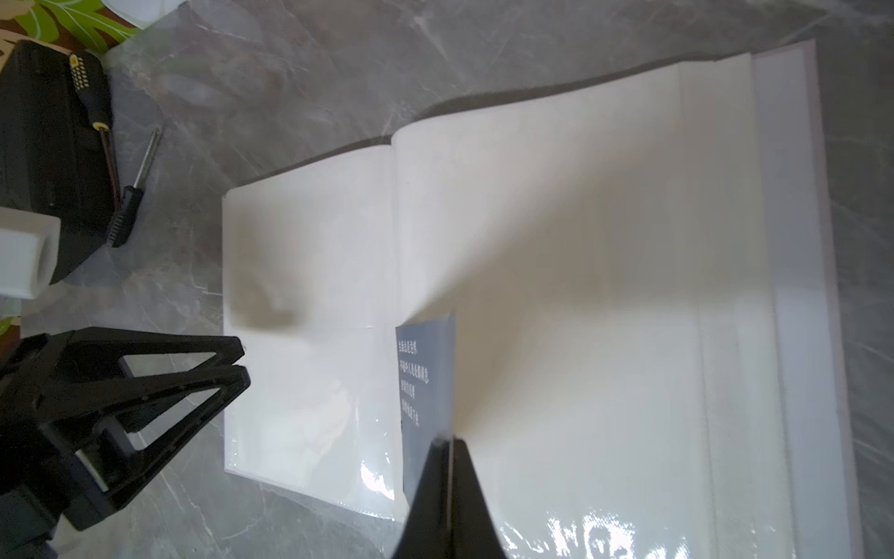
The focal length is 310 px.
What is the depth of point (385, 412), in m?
0.217
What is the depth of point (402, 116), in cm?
22.4
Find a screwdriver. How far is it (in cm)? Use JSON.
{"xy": [132, 196], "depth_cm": 35.9}
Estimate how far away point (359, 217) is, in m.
0.217
